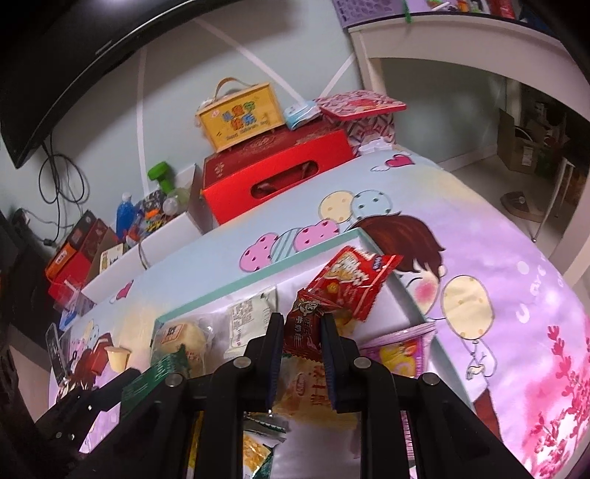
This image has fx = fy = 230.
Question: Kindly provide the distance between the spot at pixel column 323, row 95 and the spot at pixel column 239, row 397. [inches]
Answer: about 30.1 inches

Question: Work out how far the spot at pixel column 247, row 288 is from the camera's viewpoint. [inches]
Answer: about 10.3 inches

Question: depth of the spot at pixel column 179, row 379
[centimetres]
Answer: about 6.6 centimetres

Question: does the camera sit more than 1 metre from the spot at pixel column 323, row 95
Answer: no

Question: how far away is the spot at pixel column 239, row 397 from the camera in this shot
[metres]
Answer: about 0.064 metres

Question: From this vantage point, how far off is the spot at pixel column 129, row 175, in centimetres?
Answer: about 53.6 centimetres

